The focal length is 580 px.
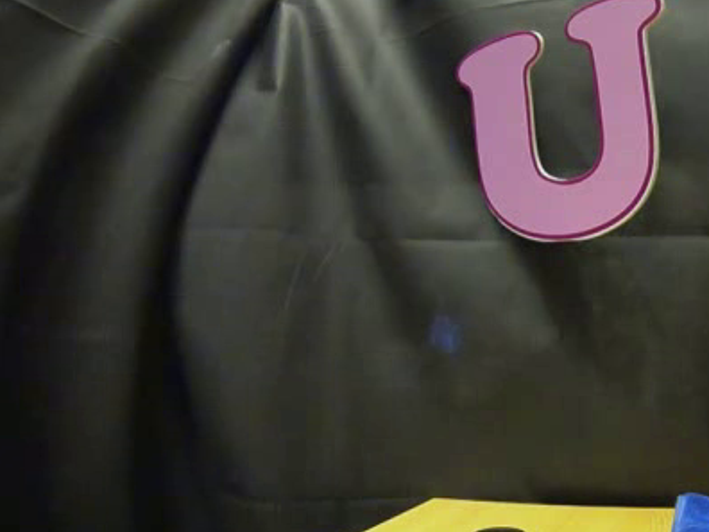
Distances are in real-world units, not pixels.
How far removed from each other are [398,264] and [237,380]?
0.250 m

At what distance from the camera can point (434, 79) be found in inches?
29.96

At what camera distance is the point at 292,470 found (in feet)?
2.165

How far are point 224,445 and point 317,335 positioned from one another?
0.186m

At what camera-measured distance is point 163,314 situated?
667mm

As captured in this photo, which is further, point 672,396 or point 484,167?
point 484,167

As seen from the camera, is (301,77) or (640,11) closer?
(640,11)

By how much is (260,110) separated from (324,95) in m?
0.094

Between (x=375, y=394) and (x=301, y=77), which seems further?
(x=301, y=77)

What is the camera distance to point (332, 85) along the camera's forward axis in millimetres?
805

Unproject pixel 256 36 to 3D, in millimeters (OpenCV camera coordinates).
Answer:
(-186, -387, 812)

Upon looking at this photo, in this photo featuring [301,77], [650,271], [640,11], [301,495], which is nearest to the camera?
[640,11]

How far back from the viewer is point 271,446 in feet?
2.171

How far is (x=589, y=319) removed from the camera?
0.581m

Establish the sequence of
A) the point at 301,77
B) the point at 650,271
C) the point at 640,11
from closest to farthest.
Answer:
the point at 640,11, the point at 650,271, the point at 301,77

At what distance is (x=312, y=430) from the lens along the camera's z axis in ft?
2.214

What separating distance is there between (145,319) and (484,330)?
403mm

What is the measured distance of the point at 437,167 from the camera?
725 millimetres

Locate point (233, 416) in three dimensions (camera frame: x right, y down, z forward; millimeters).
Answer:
(-154, 187, 661)

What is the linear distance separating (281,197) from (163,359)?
260 mm

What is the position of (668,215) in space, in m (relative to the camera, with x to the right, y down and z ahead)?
(0.322, -0.071, 0.539)

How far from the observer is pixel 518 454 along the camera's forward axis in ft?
1.971

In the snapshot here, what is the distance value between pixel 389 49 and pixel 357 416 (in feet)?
1.909
